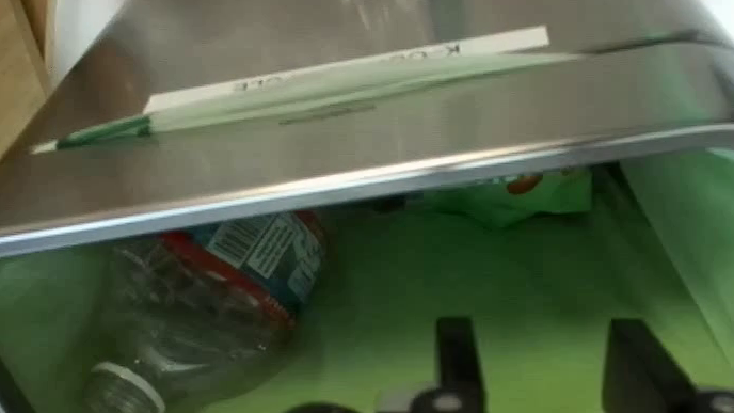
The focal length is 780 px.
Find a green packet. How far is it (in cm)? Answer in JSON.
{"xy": [523, 199], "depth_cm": 33.0}
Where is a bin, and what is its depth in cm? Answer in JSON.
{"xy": [455, 122], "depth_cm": 18.9}
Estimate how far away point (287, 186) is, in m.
0.18
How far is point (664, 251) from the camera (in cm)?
27.7
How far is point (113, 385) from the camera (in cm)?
25.8
